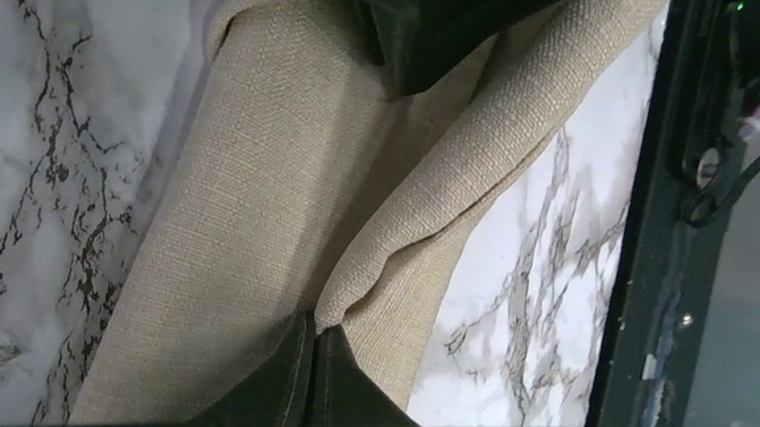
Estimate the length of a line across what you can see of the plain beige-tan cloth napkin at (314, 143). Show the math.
Actual span ≈ 7.9 cm
Edges: (210, 75), (463, 242)
Span in the image = √((463 - 210)² + (242 - 75)²) = 303 px
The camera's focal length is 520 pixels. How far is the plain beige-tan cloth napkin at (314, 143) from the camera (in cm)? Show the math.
Distance = focal length · actual span / span in the image = 520 · 7.9 / 303 = 13.6 cm
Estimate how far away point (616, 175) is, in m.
0.27
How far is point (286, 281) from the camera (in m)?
0.14
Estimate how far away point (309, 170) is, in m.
0.14
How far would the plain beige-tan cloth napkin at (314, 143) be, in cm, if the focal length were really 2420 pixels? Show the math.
Distance = focal length · actual span / span in the image = 2420 · 7.9 / 303 = 63.1 cm
